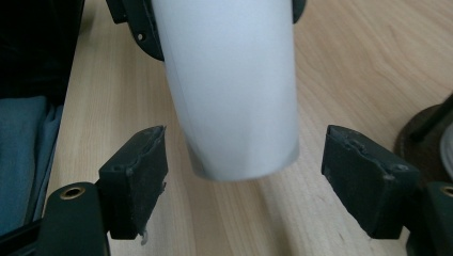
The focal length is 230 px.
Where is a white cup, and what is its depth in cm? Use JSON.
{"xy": [225, 36], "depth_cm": 8.5}
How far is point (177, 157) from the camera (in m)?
0.191
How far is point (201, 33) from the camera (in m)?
0.085
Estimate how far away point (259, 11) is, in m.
0.081
